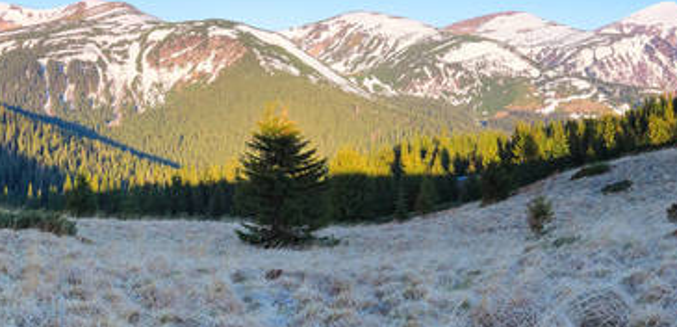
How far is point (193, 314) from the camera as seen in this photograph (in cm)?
633

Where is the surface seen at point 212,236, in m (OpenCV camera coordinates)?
(-6.58, 3.72, 24.98)

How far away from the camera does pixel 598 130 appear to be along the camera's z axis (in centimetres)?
8102

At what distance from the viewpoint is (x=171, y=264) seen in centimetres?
1006

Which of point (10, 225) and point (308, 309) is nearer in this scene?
point (308, 309)

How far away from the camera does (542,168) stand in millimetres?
72160

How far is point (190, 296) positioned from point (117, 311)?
1367mm

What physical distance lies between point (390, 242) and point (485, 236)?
210 inches

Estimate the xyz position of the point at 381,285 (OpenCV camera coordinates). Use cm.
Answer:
(70, 210, 885)

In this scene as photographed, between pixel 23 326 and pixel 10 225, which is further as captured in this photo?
pixel 10 225

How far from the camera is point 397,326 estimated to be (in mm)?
6138

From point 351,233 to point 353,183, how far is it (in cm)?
3920

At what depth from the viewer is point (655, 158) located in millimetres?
43908

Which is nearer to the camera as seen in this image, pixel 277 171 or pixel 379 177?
pixel 277 171

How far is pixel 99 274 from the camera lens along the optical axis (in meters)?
8.38

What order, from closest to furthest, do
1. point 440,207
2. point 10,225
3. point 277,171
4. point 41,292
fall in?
1. point 41,292
2. point 10,225
3. point 277,171
4. point 440,207

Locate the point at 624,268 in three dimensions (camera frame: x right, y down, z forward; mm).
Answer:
(4257, 1541, 7873)

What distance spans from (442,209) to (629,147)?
3095 centimetres

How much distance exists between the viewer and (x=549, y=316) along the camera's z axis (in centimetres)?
554

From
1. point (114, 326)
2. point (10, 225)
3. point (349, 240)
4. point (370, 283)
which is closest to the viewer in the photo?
point (114, 326)

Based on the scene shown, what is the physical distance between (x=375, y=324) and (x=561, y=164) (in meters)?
73.5

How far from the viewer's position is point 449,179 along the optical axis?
255 feet

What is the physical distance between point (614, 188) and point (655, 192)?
359 centimetres
